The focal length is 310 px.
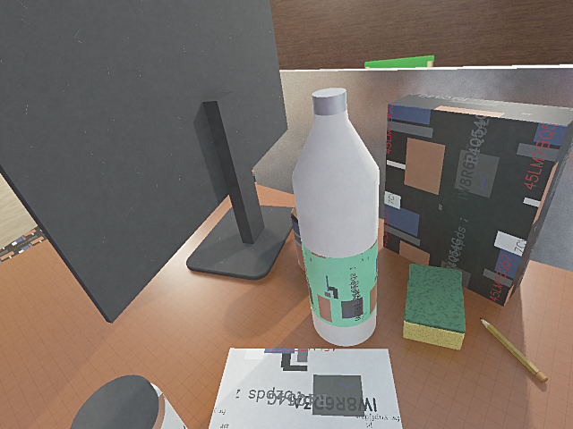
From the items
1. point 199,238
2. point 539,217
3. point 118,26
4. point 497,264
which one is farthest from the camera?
point 199,238

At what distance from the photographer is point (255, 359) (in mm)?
414

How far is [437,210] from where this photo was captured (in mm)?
438

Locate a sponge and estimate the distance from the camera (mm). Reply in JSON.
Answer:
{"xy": [434, 307], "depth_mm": 396}

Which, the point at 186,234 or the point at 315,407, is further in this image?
the point at 186,234

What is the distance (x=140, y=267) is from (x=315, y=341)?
0.245m

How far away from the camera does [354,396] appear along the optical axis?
359 mm

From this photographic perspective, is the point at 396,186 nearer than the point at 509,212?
No

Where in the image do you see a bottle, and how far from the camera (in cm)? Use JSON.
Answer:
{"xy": [338, 222], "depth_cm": 30.2}

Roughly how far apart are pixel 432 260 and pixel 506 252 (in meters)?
0.110

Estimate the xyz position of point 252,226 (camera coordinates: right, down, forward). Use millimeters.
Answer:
(-65, 23, 591)

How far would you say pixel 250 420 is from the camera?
0.354 m

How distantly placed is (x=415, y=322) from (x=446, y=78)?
0.541 meters

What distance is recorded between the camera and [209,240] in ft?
2.084

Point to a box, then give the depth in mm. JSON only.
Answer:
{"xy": [472, 184], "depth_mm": 383}

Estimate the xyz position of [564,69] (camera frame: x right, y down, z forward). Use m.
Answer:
(0.485, -0.254, 0.549)

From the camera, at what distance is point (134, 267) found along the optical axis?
37.0 cm

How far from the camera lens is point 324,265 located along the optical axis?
1.116 ft

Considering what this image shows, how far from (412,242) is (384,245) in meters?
0.061

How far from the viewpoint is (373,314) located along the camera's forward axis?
15.91 inches

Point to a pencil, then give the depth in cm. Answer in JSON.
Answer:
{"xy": [515, 352], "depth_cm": 36.7}
